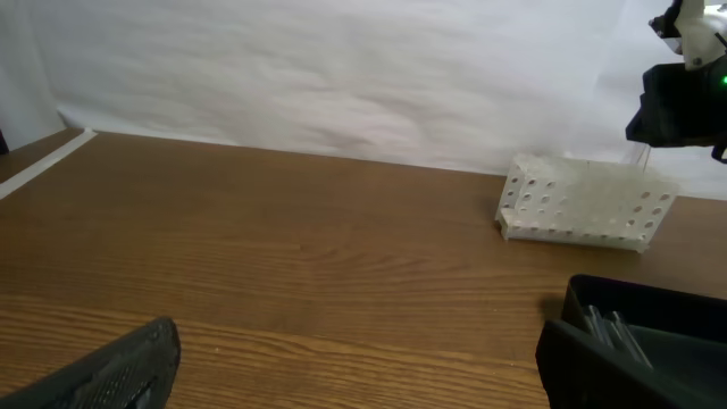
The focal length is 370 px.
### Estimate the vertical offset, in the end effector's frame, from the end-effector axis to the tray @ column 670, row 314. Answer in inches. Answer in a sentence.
Move the gripper 6.4 inches down.

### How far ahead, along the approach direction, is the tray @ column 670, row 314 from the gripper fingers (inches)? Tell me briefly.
7.9 inches.

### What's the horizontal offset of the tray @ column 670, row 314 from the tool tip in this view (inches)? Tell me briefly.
Around 10.8 inches right.

